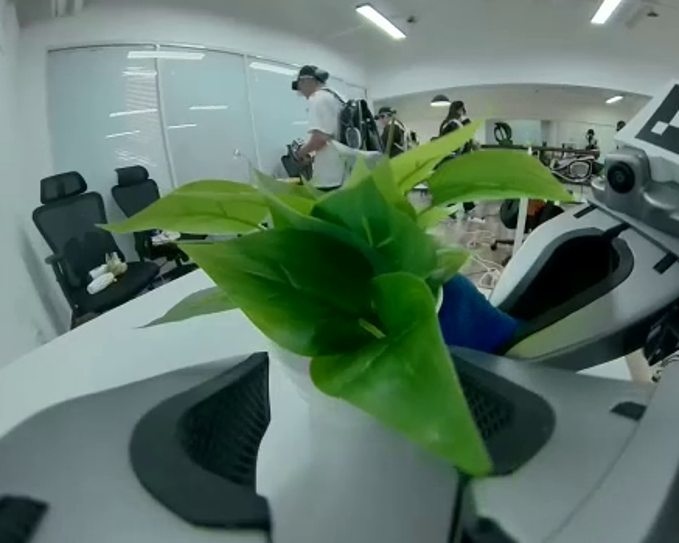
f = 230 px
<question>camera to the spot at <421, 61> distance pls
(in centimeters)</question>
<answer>Roughly 334.0 centimeters from the viewpoint.</answer>
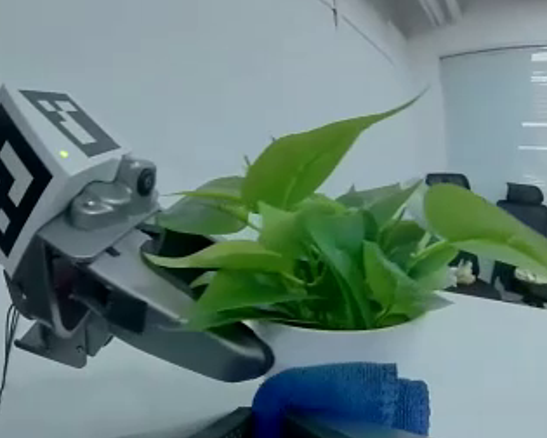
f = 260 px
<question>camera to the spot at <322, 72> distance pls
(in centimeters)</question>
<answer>Roughly 134.0 centimeters from the viewpoint.</answer>
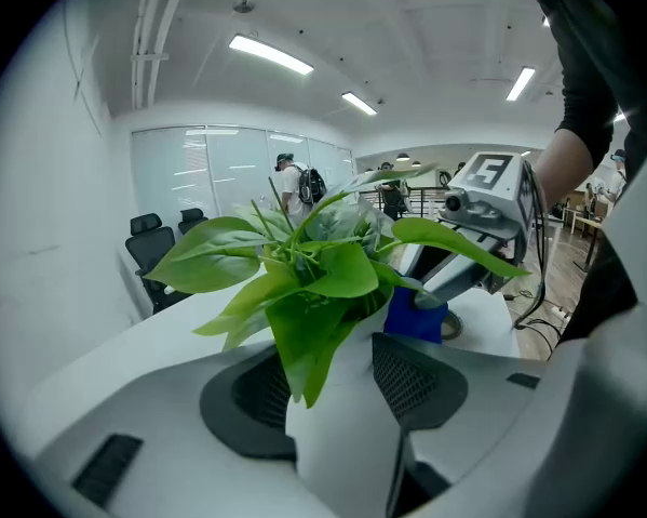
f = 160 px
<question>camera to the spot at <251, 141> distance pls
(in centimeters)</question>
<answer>Roughly 232.8 centimeters from the viewpoint.</answer>
